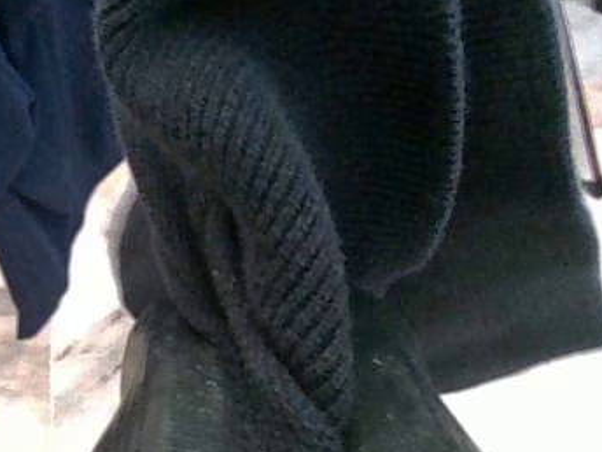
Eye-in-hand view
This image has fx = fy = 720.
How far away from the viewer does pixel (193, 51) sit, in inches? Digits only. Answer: 2.5
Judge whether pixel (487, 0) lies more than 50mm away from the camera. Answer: Yes
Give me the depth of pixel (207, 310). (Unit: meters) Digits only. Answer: 0.067
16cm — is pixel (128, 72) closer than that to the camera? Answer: Yes
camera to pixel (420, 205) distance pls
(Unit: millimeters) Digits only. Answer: 83
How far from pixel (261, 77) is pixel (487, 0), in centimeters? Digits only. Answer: 2.7
